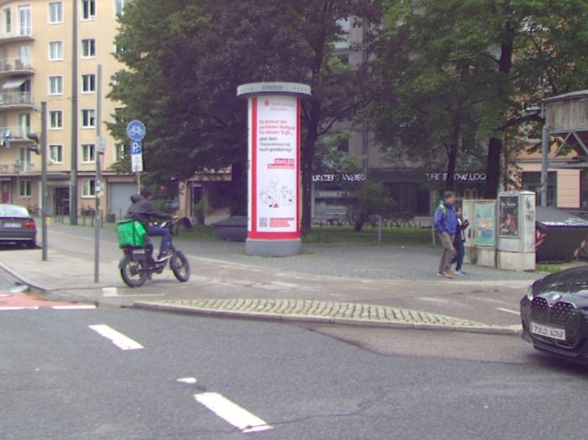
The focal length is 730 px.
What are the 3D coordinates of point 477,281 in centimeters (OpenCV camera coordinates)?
(335, 108, 1380)

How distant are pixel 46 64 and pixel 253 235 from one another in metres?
45.4

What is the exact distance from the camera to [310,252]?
1921 centimetres

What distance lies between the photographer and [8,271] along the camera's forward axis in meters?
15.4

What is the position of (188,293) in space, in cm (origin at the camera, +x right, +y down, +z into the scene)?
(-173, 116, 1196)

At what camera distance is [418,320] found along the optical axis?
31.0ft

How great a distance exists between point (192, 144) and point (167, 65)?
2.85 metres

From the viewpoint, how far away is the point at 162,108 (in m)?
24.8

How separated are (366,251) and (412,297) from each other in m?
8.22

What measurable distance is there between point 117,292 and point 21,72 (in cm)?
5240

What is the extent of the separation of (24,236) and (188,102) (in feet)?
24.7

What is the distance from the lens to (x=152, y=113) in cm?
2564

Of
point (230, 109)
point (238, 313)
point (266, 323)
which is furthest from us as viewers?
point (230, 109)

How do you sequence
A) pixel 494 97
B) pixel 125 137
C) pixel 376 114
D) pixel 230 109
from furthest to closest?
pixel 376 114 > pixel 125 137 > pixel 230 109 > pixel 494 97

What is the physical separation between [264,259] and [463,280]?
530 cm

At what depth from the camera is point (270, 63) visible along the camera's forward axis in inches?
958

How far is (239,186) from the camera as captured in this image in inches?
1098

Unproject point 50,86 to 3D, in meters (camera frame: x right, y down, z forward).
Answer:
(-19.87, -10.47, 58.41)

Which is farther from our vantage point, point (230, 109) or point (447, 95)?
point (230, 109)

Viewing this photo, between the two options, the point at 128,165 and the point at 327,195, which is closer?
the point at 128,165

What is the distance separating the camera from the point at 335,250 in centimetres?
1981

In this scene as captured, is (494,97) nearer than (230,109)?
Yes

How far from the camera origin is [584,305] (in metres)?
6.80
